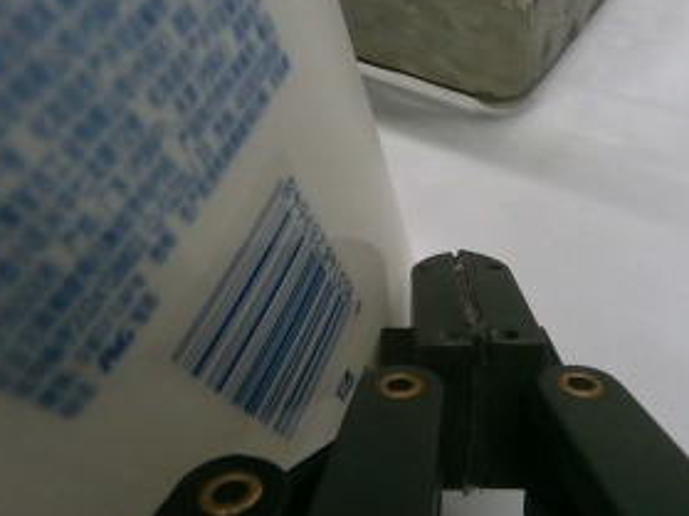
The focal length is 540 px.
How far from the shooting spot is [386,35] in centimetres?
16.5

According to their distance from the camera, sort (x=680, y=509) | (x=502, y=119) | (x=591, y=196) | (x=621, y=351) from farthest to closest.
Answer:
(x=502, y=119) > (x=591, y=196) > (x=621, y=351) > (x=680, y=509)

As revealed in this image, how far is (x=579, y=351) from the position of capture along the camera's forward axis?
11.6 cm

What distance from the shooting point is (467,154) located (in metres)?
0.155

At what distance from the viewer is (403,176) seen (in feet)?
0.513

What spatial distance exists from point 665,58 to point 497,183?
70 mm

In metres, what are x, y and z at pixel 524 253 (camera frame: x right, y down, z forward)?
(0.046, -0.001, 0.133)

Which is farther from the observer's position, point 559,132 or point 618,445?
point 559,132

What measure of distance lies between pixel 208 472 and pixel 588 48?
0.168 m

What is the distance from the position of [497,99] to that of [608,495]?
12.9 centimetres

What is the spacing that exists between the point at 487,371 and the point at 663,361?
60mm

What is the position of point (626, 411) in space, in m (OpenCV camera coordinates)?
(0.034, 0.019, 0.061)

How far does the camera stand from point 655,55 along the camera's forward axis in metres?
0.157

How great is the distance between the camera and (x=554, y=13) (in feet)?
0.471

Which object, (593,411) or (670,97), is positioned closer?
(593,411)

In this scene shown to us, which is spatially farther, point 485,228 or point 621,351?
point 485,228

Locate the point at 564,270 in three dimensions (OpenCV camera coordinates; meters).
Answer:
(0.054, 0.003, 0.127)

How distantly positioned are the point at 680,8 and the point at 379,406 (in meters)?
0.177

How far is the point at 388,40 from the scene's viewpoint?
0.542 feet

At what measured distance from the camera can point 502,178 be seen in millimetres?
147

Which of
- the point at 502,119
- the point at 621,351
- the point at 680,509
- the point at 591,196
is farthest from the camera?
the point at 502,119

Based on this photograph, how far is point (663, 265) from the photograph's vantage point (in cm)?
12.1
